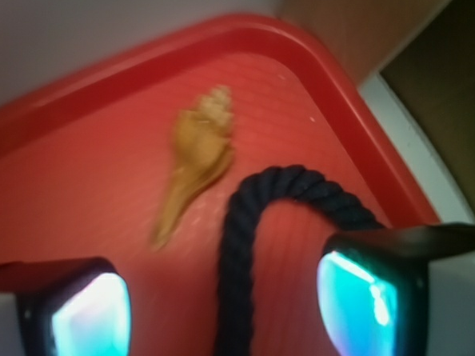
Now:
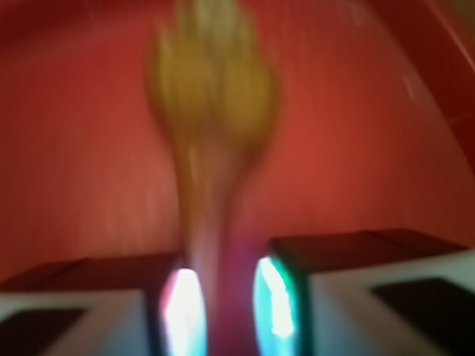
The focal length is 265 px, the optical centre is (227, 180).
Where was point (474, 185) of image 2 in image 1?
[360, 177]
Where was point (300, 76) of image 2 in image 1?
[249, 118]
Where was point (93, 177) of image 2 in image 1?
[138, 179]
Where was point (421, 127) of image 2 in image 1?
[324, 144]
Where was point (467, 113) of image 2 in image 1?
[350, 134]
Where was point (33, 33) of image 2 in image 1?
[98, 100]
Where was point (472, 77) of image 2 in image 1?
[351, 113]
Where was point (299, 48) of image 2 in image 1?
[249, 102]
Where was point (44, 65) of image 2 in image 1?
[106, 118]
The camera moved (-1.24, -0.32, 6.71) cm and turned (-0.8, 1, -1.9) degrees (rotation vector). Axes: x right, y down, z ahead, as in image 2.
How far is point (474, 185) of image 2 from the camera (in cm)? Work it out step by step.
In image 1: (360, 177)
Lens distortion: too large to triangulate
Estimated depth ≈ 8.6 cm
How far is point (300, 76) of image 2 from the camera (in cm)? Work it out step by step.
In image 1: (249, 118)
Lens distortion: small
Without the rotation = (249, 118) rotated by (0.8, -1, 1.9) degrees = (247, 115)
Shift in x = 247 - 300 = -53 px
Pixels from centre = 247 - 227 = 20 px
Depth = (focal length · move right - pixels from centre · move ahead) / shift = (265 · (-1.24) - 20 · 6.71) / (-53) = (-328.6 - 134.2) / (-53) = -462.8 / (-53) = 8.7 cm
